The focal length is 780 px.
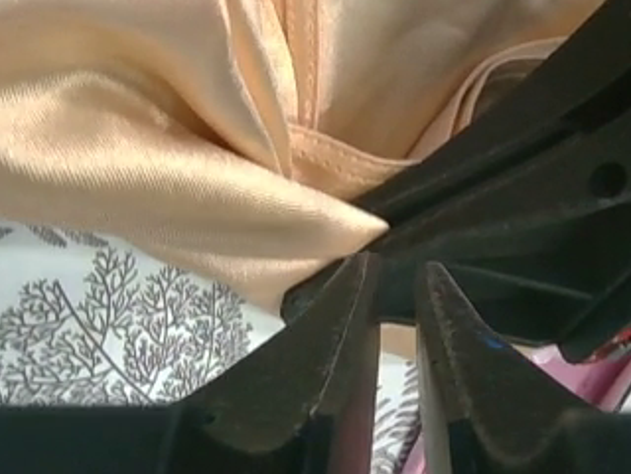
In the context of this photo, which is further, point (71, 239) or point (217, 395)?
point (71, 239)

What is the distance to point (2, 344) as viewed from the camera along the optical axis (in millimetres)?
167

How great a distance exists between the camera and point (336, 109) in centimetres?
20.0

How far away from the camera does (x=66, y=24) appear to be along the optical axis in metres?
0.115

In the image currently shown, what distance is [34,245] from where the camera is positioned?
16.2cm

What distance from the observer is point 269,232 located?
16.6 centimetres

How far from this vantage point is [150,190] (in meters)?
0.140

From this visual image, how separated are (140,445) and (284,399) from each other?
0.159 feet

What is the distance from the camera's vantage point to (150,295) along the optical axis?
187mm

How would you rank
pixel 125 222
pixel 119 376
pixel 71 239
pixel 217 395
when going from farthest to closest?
pixel 119 376
pixel 71 239
pixel 125 222
pixel 217 395

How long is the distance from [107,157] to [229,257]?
45 mm

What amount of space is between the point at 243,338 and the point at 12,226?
7.4 cm

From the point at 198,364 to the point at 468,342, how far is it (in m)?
0.119

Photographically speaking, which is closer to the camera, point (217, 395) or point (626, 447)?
point (626, 447)

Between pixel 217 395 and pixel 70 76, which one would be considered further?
pixel 70 76

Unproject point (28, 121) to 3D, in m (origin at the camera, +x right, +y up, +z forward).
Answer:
(-0.043, 0.018, 0.120)

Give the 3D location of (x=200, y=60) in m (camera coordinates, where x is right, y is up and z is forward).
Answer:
(-0.019, 0.030, 0.131)

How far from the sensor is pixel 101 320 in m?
0.180

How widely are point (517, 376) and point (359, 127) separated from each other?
12.8 cm

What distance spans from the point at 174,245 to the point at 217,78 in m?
0.040

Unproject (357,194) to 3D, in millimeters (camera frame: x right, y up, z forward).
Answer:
(11, 11, 192)

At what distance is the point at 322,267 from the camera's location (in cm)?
18.2

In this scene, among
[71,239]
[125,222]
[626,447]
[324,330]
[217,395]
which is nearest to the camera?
[626,447]
